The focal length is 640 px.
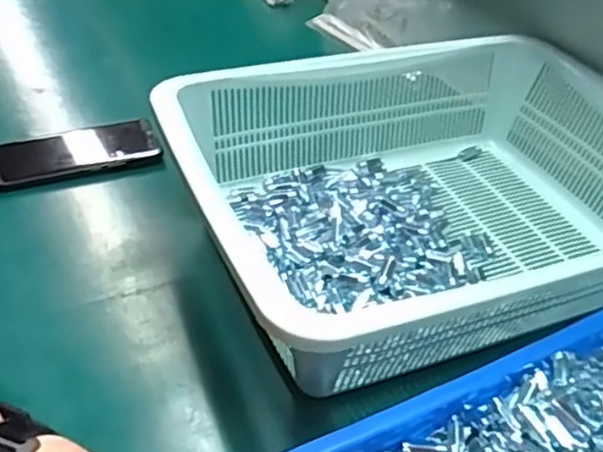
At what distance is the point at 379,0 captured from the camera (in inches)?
34.09

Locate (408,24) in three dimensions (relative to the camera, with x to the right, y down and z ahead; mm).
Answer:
(139, -262, 834)

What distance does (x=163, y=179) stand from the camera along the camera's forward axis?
2.160 feet

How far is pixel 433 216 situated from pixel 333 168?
0.114m

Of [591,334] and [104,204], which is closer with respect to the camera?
[591,334]

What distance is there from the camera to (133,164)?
2.126ft

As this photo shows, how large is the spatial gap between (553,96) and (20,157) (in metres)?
0.547

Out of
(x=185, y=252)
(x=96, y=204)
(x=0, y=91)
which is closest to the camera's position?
(x=185, y=252)

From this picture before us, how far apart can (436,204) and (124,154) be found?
318 millimetres

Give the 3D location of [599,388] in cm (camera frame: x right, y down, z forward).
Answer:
(20.2, 11.0, 43.6)

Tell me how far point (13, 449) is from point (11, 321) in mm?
208

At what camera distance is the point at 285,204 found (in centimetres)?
59.1

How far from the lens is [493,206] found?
64.1cm

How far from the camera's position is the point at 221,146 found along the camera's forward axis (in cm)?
60.1

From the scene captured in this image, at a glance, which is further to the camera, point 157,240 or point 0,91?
point 0,91

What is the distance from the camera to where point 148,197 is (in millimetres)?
636

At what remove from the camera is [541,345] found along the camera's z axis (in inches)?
17.80

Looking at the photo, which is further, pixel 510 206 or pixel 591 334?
pixel 510 206

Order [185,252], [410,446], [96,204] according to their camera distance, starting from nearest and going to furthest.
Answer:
[410,446] → [185,252] → [96,204]

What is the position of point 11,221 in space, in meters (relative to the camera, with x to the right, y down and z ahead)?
(-0.265, -0.004, 0.580)

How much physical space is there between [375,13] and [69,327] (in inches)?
23.86

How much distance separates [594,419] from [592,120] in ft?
1.132

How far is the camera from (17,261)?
1.729 ft
